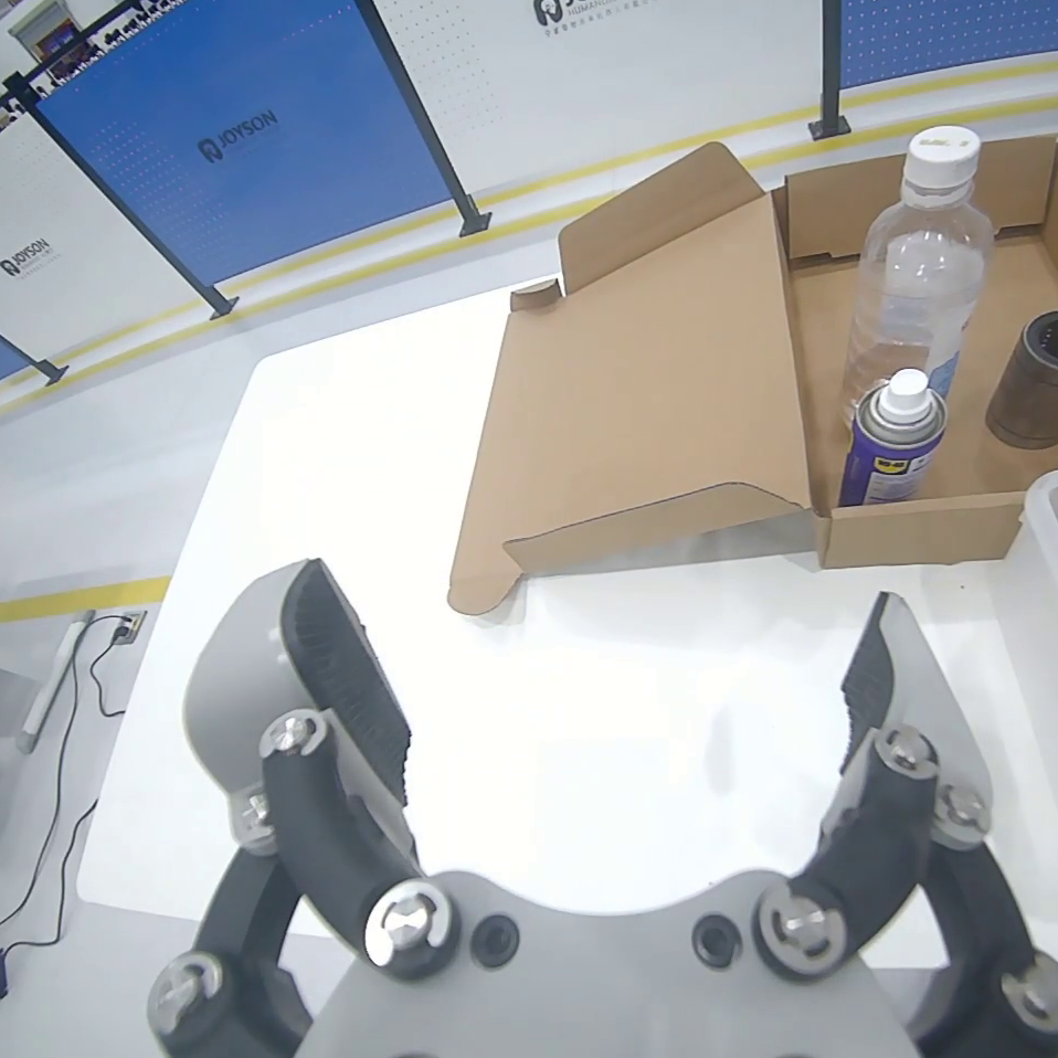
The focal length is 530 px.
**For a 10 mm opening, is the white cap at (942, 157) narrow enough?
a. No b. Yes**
a

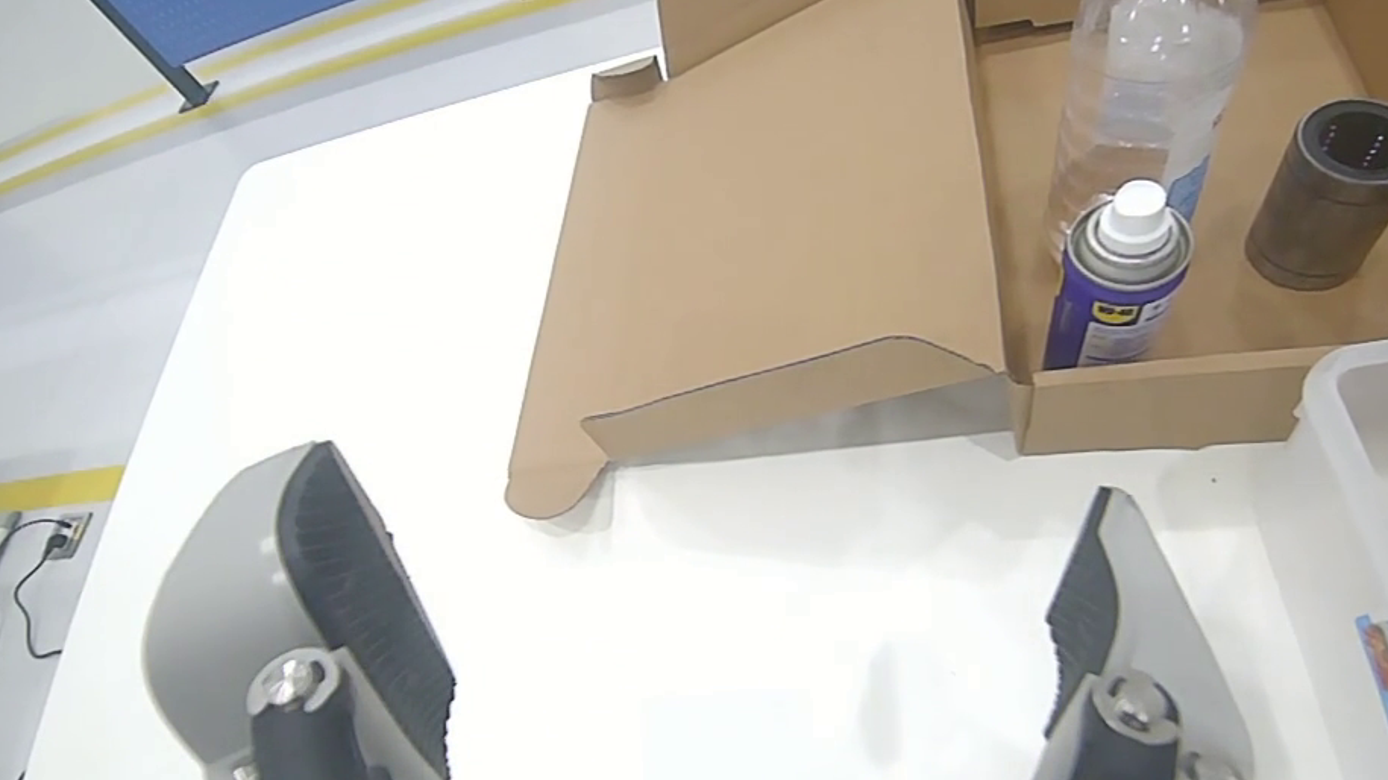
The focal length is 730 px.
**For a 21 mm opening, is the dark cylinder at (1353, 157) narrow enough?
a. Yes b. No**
b

